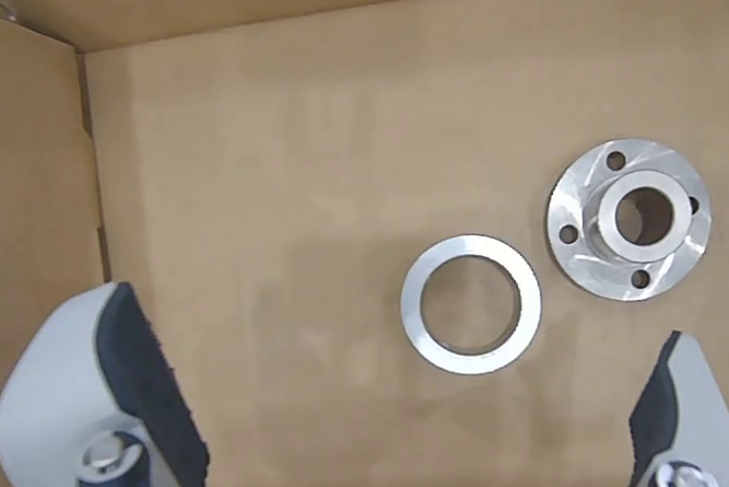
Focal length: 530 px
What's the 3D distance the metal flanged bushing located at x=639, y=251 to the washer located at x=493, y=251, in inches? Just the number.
1.8
